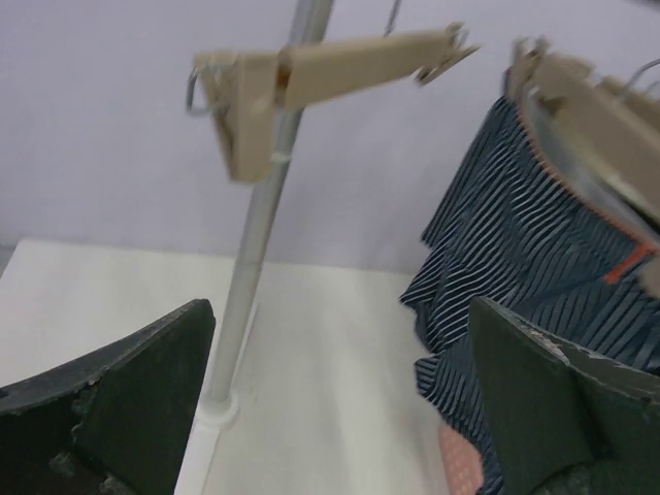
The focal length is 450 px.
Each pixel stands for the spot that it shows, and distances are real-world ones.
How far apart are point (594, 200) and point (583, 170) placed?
2.6cm

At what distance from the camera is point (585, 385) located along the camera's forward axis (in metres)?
0.08

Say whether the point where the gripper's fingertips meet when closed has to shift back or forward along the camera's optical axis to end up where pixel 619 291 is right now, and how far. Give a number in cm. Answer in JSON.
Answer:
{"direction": "forward", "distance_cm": 10.3}

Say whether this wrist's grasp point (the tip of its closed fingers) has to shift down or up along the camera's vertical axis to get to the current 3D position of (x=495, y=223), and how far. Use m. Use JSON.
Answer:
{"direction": "up", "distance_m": 0.040}

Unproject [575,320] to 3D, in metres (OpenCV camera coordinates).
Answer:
(0.156, 0.046, 0.276)

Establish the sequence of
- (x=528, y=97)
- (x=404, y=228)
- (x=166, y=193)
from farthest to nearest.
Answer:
(x=404, y=228) → (x=166, y=193) → (x=528, y=97)

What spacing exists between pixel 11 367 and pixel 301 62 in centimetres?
52.3

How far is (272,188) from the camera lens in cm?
32.8

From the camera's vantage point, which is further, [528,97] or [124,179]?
[124,179]

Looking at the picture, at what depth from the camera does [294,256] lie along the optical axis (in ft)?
2.53

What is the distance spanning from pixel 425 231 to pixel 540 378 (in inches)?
17.86

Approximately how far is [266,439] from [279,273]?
28.2 centimetres

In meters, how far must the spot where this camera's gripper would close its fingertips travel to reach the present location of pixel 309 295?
0.59

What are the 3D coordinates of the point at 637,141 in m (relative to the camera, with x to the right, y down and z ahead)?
(0.190, -0.065, 0.266)

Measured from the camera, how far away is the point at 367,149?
65.2 cm

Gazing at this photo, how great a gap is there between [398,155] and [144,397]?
610 mm

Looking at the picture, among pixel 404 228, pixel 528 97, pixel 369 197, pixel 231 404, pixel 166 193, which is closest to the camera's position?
pixel 528 97

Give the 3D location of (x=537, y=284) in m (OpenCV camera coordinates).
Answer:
(0.152, 0.027, 0.320)

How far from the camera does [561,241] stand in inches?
12.24

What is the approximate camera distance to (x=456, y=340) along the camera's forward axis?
39.8 cm

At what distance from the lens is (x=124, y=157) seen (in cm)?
60.2

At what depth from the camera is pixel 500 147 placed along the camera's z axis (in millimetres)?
386

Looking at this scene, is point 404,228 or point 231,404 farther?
point 404,228

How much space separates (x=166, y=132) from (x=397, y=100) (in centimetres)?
31.0

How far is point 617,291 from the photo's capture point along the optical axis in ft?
0.83

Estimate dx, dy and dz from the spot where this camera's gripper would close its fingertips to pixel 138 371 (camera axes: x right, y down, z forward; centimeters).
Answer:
(-4.5, 0.8, -5.1)

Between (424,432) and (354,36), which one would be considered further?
(424,432)
